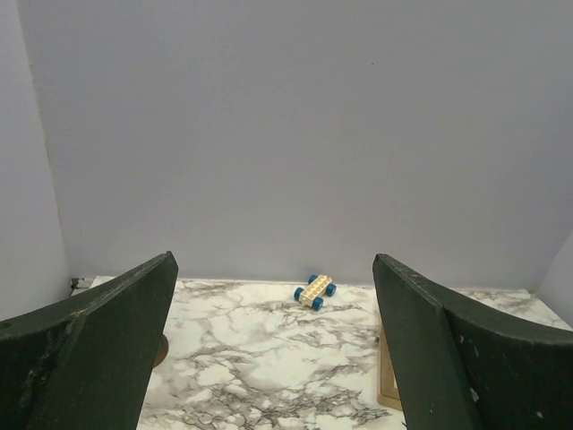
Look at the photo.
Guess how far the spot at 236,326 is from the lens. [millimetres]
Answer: The spot at 236,326 sits about 681 millimetres away.
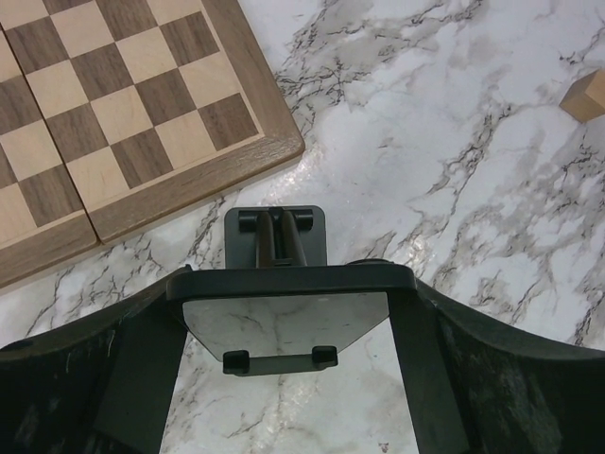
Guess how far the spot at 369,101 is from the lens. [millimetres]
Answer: The spot at 369,101 sits about 280 millimetres away.
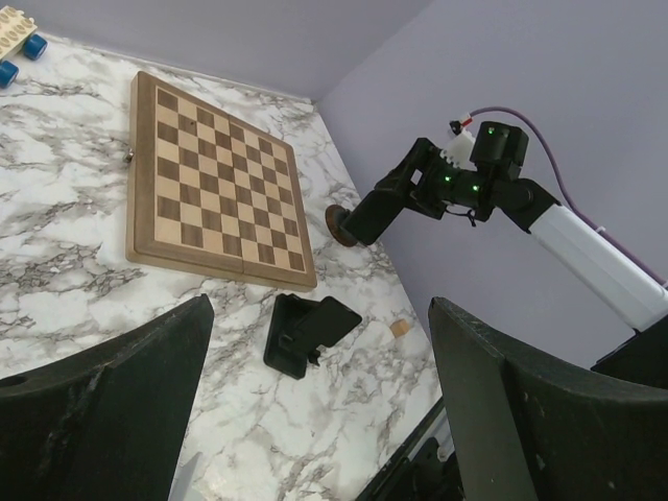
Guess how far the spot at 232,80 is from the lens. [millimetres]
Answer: The spot at 232,80 sits about 762 millimetres away.
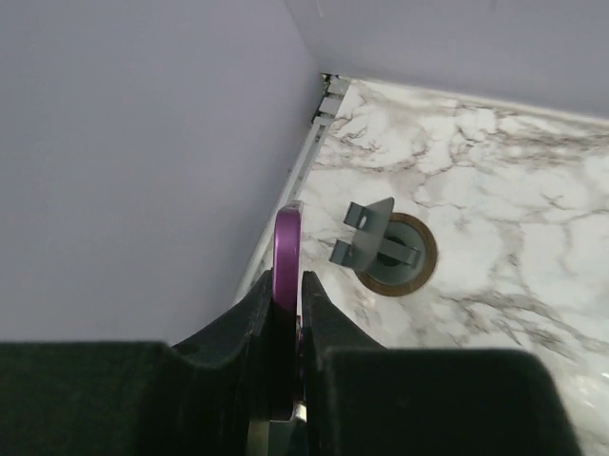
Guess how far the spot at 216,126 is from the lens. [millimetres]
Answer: The spot at 216,126 sits about 377 millimetres away.
